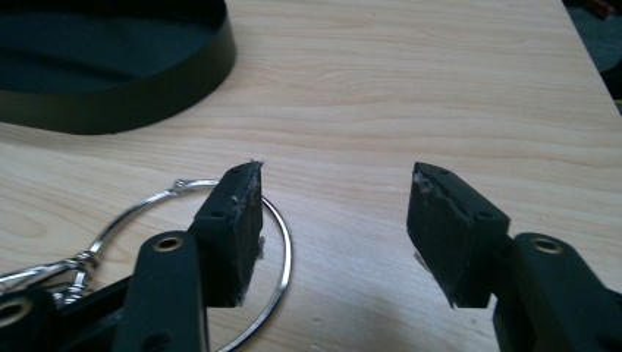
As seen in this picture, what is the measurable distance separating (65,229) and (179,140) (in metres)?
0.071

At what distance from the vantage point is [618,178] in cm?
15.8

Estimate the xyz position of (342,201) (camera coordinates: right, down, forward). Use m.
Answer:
(0.016, 0.013, 0.155)

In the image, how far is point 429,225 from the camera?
8.9 centimetres

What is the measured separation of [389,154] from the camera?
173 millimetres

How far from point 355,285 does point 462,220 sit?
0.067 metres

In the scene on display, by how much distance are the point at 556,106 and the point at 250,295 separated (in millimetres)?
208

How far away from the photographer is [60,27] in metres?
0.281

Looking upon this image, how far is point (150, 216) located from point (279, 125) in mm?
86

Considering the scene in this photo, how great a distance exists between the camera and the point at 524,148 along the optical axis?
6.79 inches

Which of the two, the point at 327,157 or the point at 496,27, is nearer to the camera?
the point at 327,157

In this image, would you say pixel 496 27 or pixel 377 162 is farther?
pixel 496 27

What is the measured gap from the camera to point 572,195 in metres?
0.152

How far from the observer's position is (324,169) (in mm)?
168

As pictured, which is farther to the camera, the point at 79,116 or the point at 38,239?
the point at 79,116

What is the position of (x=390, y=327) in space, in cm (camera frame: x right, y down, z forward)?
(3.0, 5.7, 11.8)

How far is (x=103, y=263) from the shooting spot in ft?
0.456
